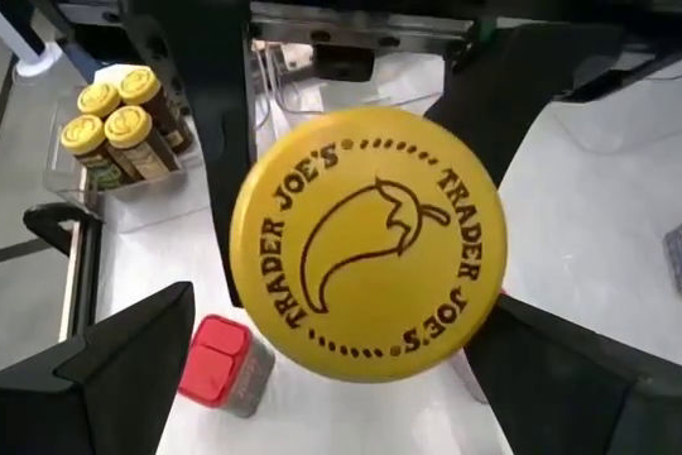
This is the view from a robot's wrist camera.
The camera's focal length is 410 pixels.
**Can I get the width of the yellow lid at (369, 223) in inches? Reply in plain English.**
Approximately 1.9 in.

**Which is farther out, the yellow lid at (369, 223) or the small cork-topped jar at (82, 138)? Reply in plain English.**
The small cork-topped jar lies farther out.

